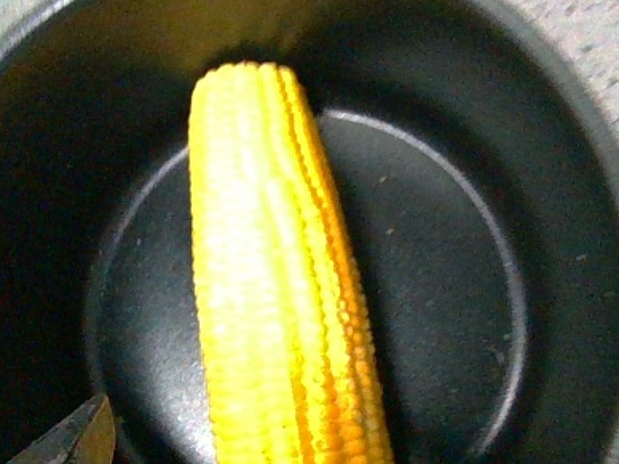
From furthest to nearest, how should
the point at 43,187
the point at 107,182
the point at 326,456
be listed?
the point at 107,182 → the point at 43,187 → the point at 326,456

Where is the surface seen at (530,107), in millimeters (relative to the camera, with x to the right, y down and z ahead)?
(51, -29, 148)

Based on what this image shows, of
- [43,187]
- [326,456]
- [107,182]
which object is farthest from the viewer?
[107,182]

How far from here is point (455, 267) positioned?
0.207 m

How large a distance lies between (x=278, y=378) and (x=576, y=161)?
3.55 inches

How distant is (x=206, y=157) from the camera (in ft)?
0.623

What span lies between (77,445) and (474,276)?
14.8 centimetres

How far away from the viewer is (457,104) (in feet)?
0.604

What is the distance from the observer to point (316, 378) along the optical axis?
0.168m

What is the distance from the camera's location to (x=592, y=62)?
21.7 centimetres

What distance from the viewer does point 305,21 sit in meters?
0.180

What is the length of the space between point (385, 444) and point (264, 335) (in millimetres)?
47

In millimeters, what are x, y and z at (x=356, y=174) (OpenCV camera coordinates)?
(16, -19, 217)

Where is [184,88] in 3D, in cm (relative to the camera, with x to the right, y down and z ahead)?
(-4.0, -4.6, 20.5)

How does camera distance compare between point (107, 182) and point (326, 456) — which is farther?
point (107, 182)

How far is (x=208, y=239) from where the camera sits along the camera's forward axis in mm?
181

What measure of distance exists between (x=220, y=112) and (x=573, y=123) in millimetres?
102

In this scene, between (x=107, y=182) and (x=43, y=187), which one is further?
(x=107, y=182)

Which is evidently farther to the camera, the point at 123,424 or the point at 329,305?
the point at 123,424

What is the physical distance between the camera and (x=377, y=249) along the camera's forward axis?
212mm

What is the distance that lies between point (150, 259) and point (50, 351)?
4.5cm

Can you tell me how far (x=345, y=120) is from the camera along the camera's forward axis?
0.221m

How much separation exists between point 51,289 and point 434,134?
13.5 centimetres
